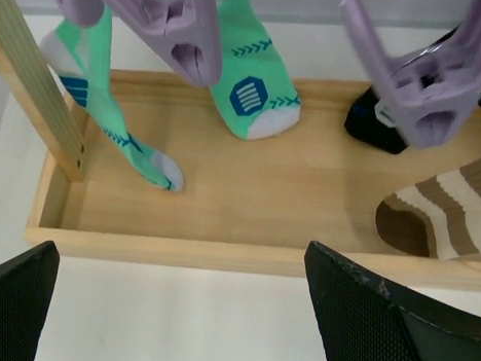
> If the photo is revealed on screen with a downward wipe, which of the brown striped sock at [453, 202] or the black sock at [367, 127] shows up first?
the black sock
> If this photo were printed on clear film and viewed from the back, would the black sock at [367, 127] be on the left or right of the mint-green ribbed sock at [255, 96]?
left
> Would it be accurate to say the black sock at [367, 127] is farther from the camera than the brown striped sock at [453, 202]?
yes
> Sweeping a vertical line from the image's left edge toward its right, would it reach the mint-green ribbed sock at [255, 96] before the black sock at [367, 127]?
yes
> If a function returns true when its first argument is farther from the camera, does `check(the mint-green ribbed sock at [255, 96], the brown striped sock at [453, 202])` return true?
yes
